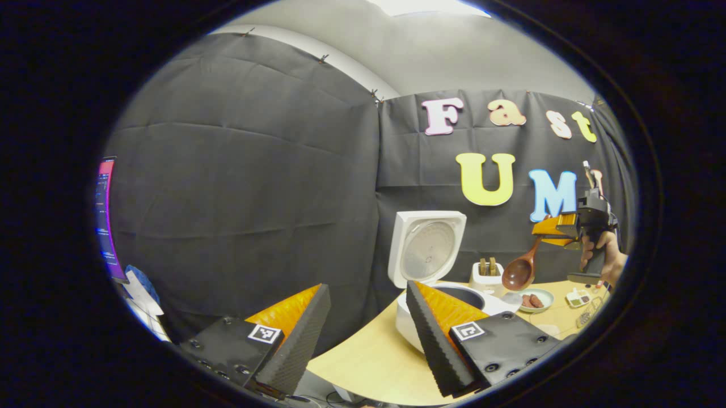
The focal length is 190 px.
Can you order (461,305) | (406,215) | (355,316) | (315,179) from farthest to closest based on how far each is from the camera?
(355,316)
(315,179)
(406,215)
(461,305)

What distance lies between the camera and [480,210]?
0.841m

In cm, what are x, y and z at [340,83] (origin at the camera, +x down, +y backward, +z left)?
(-93.1, -93.1, 15.4)

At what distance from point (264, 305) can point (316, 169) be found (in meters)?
0.746

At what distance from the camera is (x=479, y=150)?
84.9cm

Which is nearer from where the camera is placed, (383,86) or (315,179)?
(315,179)

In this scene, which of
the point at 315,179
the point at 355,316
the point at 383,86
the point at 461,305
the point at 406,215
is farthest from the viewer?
the point at 383,86

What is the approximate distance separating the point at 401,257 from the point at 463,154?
82.7cm

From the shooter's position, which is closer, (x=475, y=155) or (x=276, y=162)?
(x=276, y=162)

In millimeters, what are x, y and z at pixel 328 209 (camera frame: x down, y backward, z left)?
(16, -899, 177)

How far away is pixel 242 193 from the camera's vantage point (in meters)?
0.535

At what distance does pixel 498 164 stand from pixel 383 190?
764mm

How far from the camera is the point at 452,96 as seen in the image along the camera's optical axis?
94.5 centimetres

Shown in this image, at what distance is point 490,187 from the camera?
0.809 m

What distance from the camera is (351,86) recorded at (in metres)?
1.020

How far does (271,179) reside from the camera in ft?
2.089

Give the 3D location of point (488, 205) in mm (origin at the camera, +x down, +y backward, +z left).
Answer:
(-10, -811, -673)

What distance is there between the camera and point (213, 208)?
44.4cm

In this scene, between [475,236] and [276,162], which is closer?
[276,162]

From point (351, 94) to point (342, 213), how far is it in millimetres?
921

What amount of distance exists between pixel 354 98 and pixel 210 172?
3.470 ft

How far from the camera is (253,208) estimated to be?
22.64 inches

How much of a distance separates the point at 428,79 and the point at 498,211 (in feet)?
8.804
